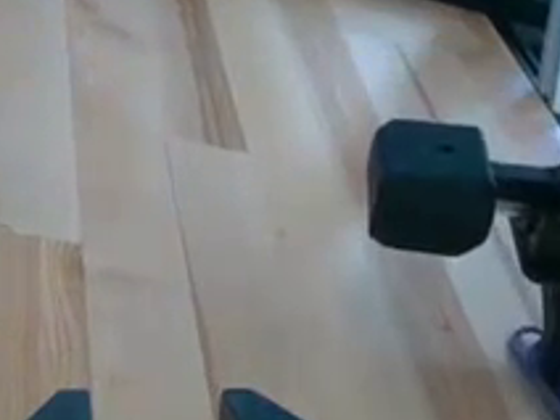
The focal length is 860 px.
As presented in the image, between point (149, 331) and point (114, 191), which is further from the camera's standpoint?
point (114, 191)

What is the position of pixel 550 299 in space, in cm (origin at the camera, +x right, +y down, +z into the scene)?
(10.7, 3.8, 37.8)

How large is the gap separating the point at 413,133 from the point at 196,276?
0.10 metres

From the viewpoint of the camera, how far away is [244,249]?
0.37m

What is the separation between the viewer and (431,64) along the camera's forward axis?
58.2cm

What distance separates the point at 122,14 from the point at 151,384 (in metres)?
0.24

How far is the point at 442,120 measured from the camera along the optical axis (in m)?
0.54

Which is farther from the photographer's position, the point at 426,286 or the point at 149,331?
the point at 426,286

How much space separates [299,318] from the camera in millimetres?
359

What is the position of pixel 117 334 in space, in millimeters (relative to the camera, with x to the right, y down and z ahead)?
(-59, 45, 308)

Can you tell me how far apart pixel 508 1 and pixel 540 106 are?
0.341 ft

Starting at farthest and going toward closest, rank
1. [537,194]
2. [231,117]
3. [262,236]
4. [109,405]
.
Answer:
[231,117]
[262,236]
[537,194]
[109,405]

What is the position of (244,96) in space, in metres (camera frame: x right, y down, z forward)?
(-0.021, -0.059, 0.462)

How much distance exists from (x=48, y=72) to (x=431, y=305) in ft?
0.68

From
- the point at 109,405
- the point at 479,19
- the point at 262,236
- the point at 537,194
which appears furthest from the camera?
the point at 479,19

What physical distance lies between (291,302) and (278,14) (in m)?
0.24

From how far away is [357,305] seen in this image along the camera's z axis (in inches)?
14.99

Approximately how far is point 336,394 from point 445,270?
0.11 m

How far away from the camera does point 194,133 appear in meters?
0.42

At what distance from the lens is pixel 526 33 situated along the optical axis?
2.173 ft

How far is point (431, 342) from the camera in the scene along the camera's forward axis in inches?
15.18

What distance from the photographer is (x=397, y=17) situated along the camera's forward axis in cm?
61.2

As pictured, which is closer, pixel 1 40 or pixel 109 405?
pixel 109 405
